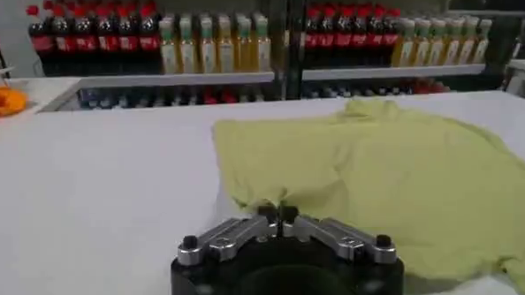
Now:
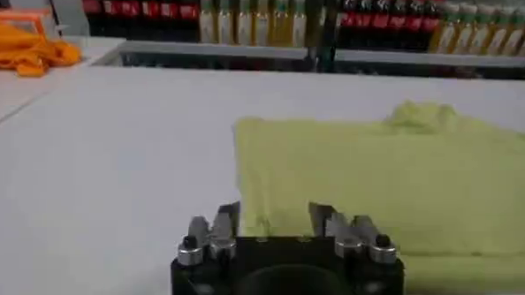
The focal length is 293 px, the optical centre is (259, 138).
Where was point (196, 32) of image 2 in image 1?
[159, 63]
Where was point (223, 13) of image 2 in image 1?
[185, 42]
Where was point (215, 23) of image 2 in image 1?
[178, 53]
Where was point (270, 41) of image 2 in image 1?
[237, 67]
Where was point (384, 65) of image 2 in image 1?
[351, 81]
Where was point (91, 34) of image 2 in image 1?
[44, 72]
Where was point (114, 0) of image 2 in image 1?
[67, 36]
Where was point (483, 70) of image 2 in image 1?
[442, 79]
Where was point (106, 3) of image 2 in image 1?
[59, 39]
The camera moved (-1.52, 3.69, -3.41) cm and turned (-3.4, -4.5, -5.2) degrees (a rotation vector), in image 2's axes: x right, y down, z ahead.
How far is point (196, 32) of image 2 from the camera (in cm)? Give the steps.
Same point in image 1: (159, 63)
Lens distortion: small
Without the rotation = (159, 63) rotated by (3.4, 4.5, 5.2) degrees = (190, 38)
Parallax in x = 190 − 196 = -6 px, too small to triangulate
Estimated depth ≈ 115.3 cm
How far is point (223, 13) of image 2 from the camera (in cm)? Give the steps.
Same point in image 1: (185, 42)
Lens distortion: small
Without the rotation = (185, 42) rotated by (3.4, 4.5, 5.2) degrees = (217, 19)
Parallax in x = 217 − 223 = -6 px, too small to triangulate
Estimated depth ≈ 111.4 cm
